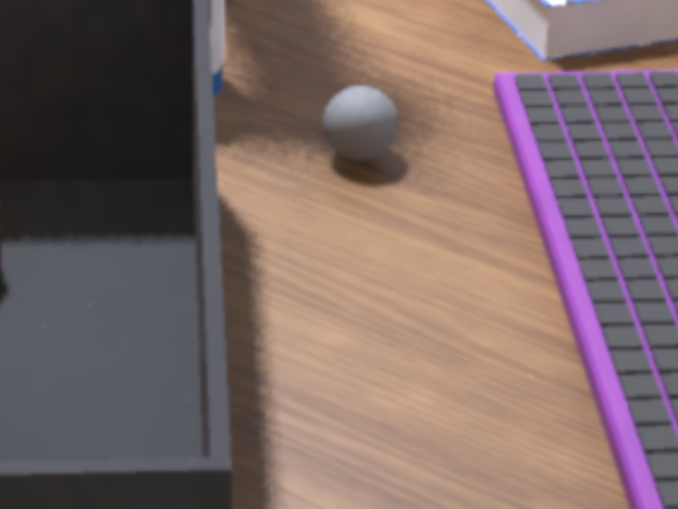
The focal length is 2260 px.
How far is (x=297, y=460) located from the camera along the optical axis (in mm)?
977

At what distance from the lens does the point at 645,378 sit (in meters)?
1.006

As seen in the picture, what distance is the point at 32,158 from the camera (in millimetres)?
1155

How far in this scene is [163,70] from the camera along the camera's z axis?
3.718 ft

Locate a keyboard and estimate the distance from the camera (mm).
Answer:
[669, 302], 1064 mm

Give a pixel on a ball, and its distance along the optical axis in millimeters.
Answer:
(361, 123), 1168 millimeters
